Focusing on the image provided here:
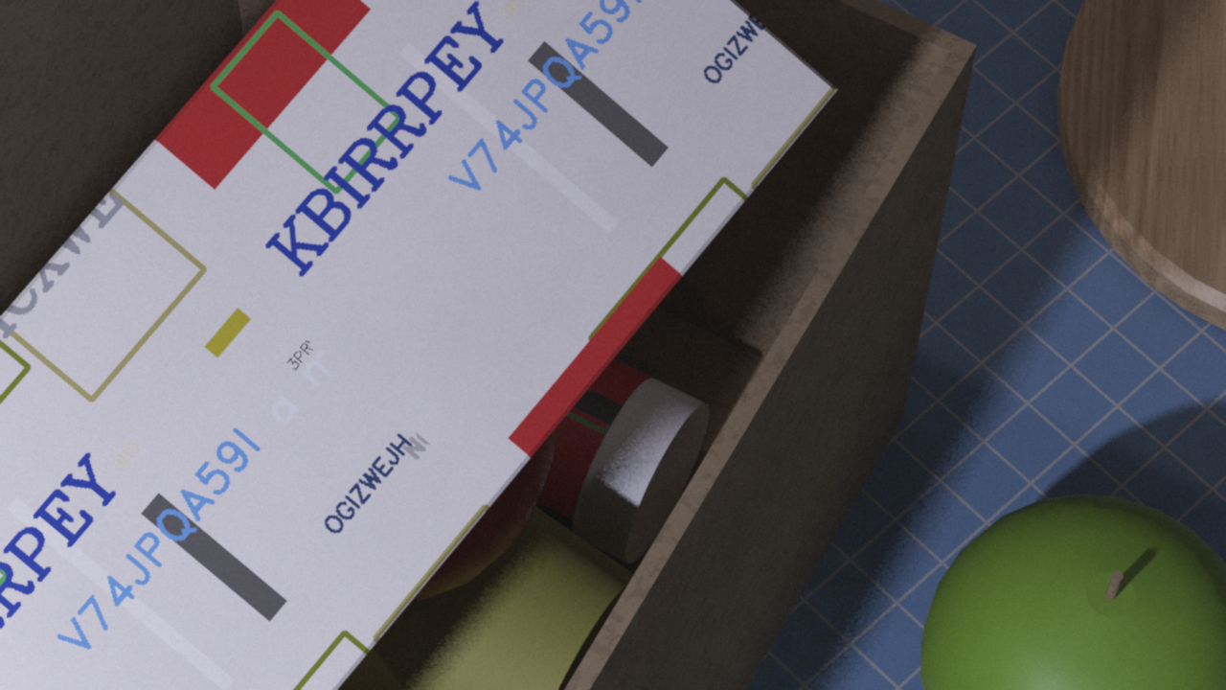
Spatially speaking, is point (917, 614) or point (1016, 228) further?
point (1016, 228)

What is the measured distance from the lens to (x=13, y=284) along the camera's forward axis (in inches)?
33.15

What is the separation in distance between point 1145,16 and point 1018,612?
220 millimetres

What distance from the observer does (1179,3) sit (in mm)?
950

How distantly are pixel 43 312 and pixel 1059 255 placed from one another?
1.181 feet

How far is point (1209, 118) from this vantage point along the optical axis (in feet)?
3.06

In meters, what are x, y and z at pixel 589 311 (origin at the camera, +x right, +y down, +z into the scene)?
(-0.004, -0.006, 0.662)

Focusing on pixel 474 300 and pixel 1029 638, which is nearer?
pixel 474 300

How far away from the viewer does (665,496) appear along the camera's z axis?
2.841ft

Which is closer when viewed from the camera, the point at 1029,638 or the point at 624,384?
the point at 1029,638

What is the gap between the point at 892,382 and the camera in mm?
857

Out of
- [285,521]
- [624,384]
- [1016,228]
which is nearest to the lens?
[285,521]

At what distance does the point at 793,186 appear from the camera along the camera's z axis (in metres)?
0.83

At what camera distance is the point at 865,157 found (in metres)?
0.80

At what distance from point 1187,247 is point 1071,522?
0.426ft

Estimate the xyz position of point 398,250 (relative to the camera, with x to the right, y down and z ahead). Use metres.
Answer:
(-0.041, -0.018, 0.657)

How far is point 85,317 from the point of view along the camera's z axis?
648mm

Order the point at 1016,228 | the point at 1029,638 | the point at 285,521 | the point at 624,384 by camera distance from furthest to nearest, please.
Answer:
the point at 1016,228 → the point at 624,384 → the point at 1029,638 → the point at 285,521

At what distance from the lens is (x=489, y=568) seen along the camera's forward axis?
790mm

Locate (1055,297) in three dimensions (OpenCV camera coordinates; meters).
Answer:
(0.118, -0.013, 0.920)

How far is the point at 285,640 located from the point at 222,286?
6.8 cm

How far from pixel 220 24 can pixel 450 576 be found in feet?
0.68

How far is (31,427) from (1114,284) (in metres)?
0.37
